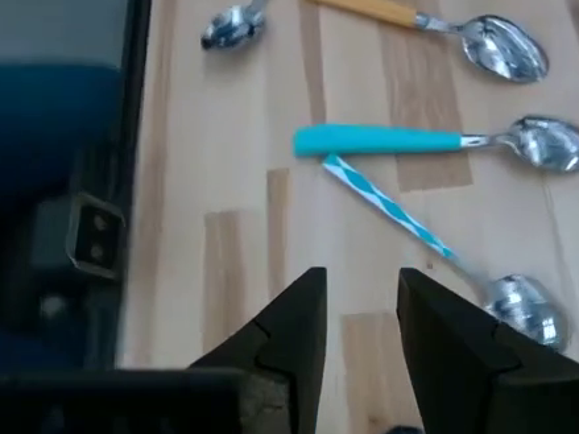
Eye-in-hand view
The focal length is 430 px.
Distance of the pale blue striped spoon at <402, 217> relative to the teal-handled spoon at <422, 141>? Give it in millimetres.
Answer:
51mm
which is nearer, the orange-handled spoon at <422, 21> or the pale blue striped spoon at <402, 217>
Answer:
The pale blue striped spoon
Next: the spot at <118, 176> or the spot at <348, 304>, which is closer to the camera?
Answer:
The spot at <348, 304>
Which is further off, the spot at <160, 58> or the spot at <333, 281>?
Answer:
The spot at <160, 58>
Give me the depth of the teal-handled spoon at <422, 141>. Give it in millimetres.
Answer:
268mm
